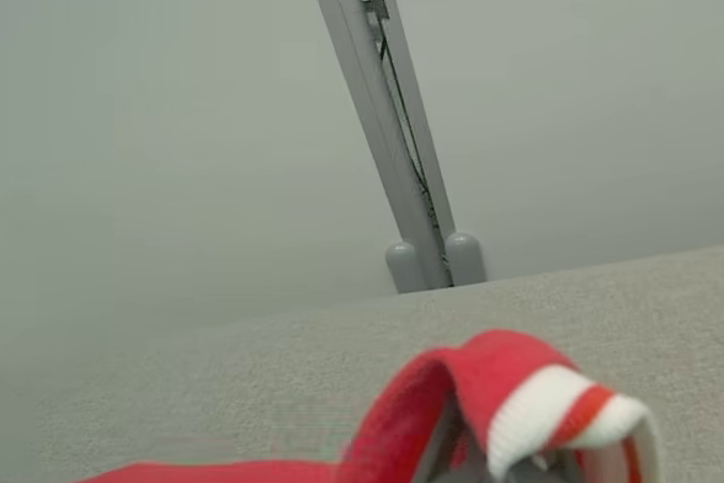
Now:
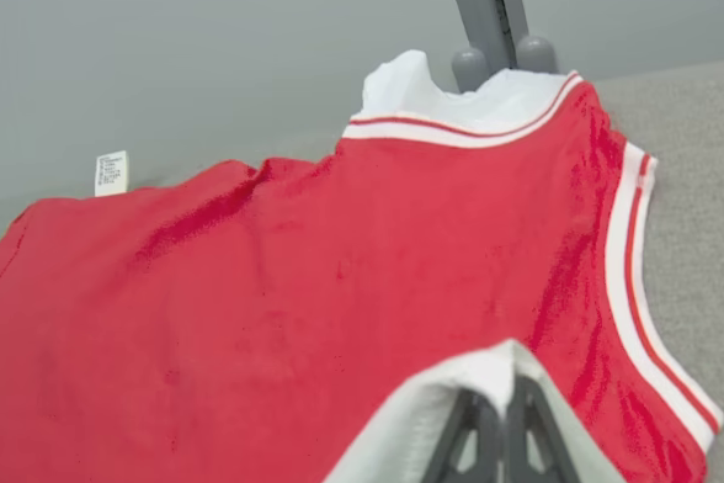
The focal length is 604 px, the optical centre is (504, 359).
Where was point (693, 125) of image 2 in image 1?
[595, 320]
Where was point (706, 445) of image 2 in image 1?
out of view
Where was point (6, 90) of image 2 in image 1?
out of view
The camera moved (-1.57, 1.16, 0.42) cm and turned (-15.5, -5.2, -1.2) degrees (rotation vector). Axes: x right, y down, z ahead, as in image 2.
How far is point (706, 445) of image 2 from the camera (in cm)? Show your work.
Match in image 1: out of view, so can't triangulate
Depth ≈ 20.6 cm
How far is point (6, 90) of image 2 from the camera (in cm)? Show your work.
Match in image 1: out of view, so can't triangulate
Depth ≈ 70.6 cm
